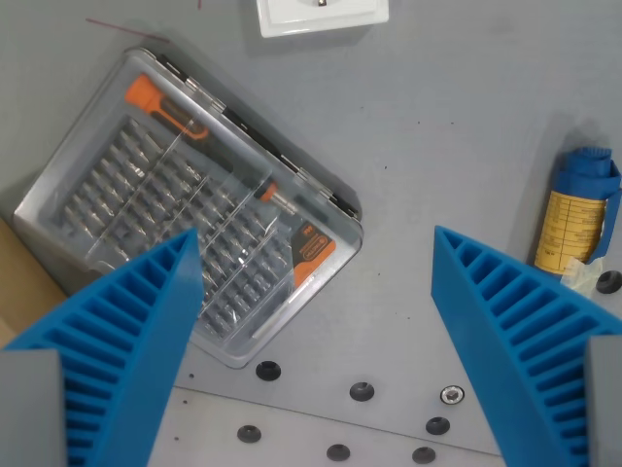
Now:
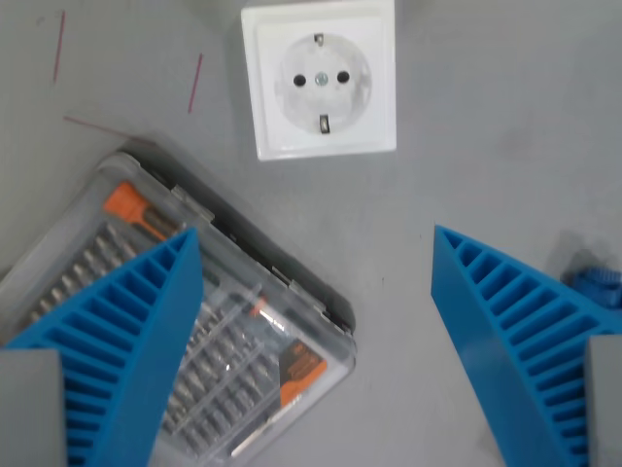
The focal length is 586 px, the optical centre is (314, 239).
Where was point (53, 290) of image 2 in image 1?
[84, 184]
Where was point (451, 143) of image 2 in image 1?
[444, 26]
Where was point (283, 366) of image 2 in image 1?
[295, 248]
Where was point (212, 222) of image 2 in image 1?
[223, 112]
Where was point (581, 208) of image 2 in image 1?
[570, 87]
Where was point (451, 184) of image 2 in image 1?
[446, 68]
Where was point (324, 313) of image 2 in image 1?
[331, 199]
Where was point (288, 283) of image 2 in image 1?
[296, 170]
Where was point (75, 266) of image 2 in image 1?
[102, 159]
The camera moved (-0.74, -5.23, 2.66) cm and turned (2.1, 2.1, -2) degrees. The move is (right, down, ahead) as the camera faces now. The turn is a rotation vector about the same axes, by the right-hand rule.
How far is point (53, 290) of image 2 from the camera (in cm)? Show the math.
Same point in image 1: (84, 184)
Lens distortion: small
Corrected for the turn = (84, 184) rotated by (-2.1, -2.1, 2) degrees = (61, 196)
Disparity in y = 196 - 290 = -94 px
Pixels from centre = 196 - 239 = -43 px
Depth = (focal length * move down - pixels from centre * move ahead) / disparity = (586 * (-5.23) - (-43) * 2.66) / (-94) = (-3064.78 - (-114.38)) / (-94) = -2950.4 / (-94) = 31.4 cm
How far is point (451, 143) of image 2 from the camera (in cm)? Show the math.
Same point in image 1: (444, 26)
Lens distortion: small
Corrected for the turn = (444, 26) rotated by (-2.1, -2.1, 2) degrees = (427, 56)
Disparity in y = 56 - 143 = -87 px
Pixels from centre = 56 - 239 = -183 px
Depth = (focal length * move down - pixels from centre * move ahead) / disparity = (586 * (-5.23) - (-183) * 2.66) / (-87) = (-3064.78 - (-486.78)) / (-87) = -2578 / (-87) = 29.6 cm
